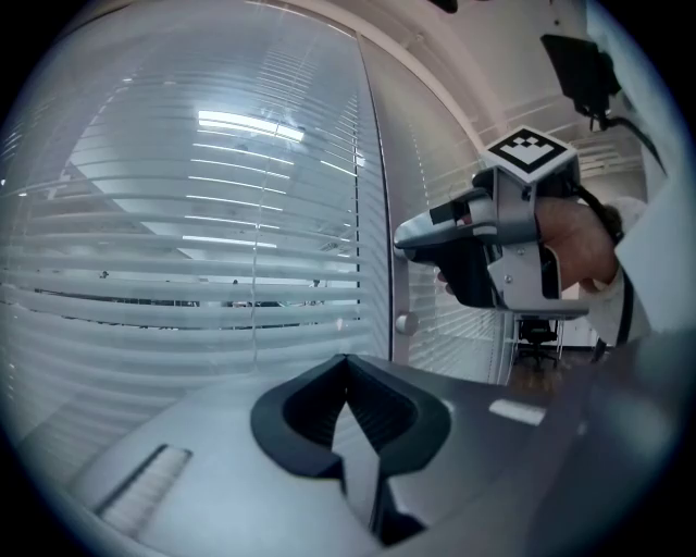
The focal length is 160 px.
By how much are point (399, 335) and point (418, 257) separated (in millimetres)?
98

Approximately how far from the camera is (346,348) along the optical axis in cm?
16.2

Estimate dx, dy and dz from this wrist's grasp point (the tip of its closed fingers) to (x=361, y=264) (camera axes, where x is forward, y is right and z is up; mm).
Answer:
(72, 10, 68)

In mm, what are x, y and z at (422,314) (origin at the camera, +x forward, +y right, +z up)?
(234, 118, -57)

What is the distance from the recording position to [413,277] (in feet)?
0.752

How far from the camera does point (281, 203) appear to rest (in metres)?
0.145

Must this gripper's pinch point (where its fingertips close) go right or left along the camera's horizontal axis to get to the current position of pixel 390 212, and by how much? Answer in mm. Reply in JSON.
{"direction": "right", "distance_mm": 52}

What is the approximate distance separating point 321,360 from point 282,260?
101 millimetres

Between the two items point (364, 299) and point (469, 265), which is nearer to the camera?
point (469, 265)

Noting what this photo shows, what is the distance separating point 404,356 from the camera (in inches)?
7.57

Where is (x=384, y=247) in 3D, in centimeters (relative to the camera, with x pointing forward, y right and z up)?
(20.0, 4.8, 3.8)

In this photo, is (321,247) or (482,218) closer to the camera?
(482,218)

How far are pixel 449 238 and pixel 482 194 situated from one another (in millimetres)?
44

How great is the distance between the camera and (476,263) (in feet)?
0.404

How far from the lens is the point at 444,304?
27.3 centimetres

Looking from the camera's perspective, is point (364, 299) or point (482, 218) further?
point (364, 299)

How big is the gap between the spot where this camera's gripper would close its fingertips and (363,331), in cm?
6.6

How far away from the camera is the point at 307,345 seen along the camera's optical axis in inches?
5.66

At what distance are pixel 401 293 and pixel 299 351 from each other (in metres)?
0.134

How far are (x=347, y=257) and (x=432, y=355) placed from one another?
8.71 inches

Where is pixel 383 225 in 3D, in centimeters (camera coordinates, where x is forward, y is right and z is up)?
(20.3, 4.9, 6.7)

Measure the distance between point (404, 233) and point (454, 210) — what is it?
0.190 feet

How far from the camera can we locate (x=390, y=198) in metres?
0.209

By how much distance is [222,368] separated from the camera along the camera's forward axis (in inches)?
4.11
